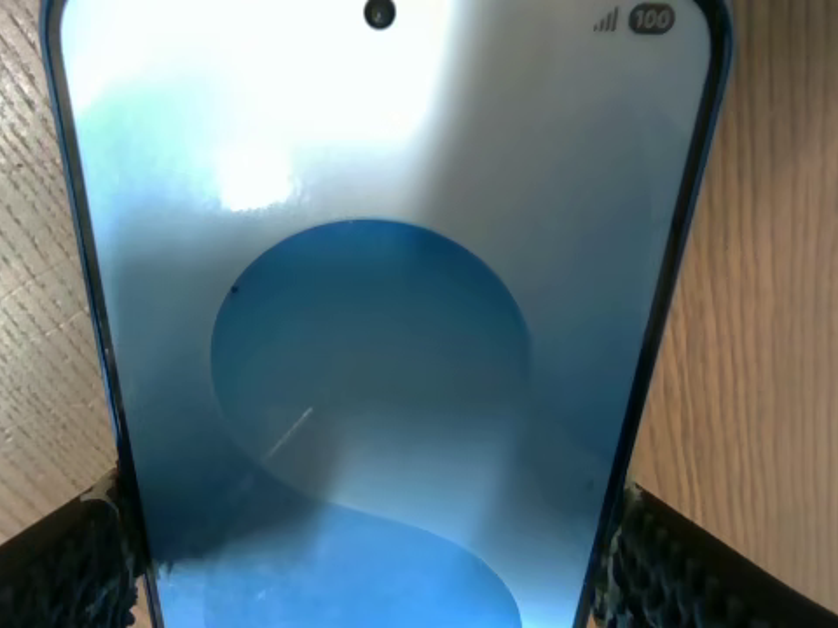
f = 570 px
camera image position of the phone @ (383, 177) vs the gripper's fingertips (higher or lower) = higher
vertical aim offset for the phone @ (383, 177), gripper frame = 6 cm up
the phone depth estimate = 7 cm
